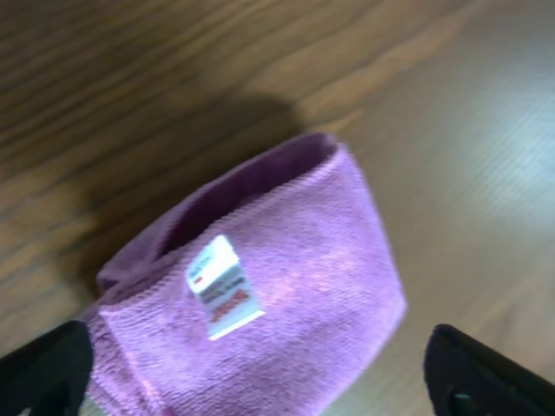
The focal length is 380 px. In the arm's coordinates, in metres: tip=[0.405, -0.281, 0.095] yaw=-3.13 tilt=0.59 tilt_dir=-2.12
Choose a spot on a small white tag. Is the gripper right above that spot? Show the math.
Small white tag: at (217, 281)
Spot straight below the gripper: (213, 306)
Error right in the image ≈ 0.003 m
Error up in the image ≈ 0.008 m
Image right, in the arm's axes = (cos(yaw), sin(yaw)) = (cos(-3.13), sin(-3.13)) = (-1.000, -0.012)
Image up, in the arm's axes = (-sin(yaw), cos(yaw)) = (0.012, -1.000)
Move = error right · image right + error up · image up = 0.003 · (-1.000, -0.012) + 0.008 · (0.012, -1.000) = (-0.003, -0.008) m
New position = tip + move = (0.405, -0.281) + (-0.003, -0.008) = (0.402, -0.289) m
Length of the move = √((-0.003)² + (-0.008)²) = 0.009 m
Lined up (within 0.02 m)? 0.009 < 0.02, so yes
